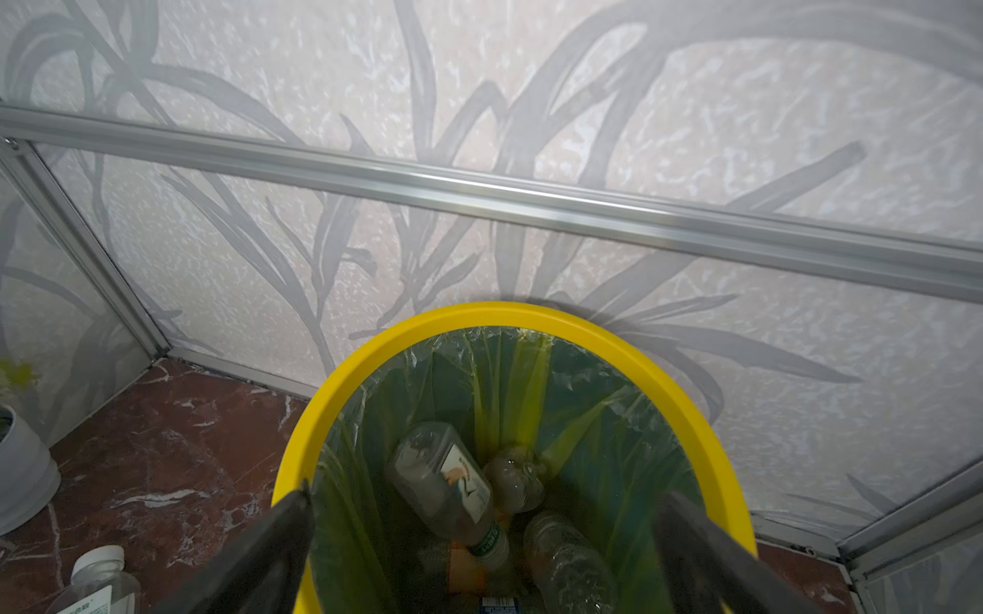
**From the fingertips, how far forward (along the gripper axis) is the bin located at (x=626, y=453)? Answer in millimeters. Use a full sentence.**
Looking down the gripper's axis, the fingertips are behind the bin located at (x=626, y=453) by 141 millimeters.

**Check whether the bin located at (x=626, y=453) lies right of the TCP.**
Yes

